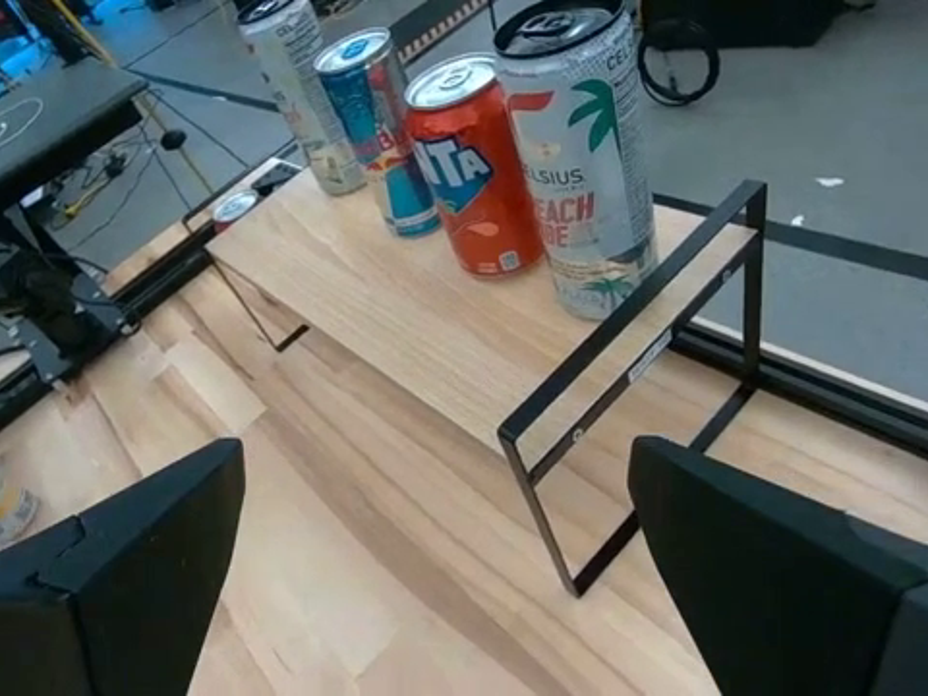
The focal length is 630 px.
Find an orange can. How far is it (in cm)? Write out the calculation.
Position in the image: (464, 151)
Edge pixels: (443, 62), (498, 276)
Size in the image = sqrt((498 - 443)^2 + (276 - 62)^2) = 221 px
Physical size: about 12.7 cm
Distance = focal length * physical size / size in the image = 630 * 12.7 / 221 = 36.2 cm
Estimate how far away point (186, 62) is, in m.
4.831
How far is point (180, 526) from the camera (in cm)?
8.0
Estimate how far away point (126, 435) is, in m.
0.676
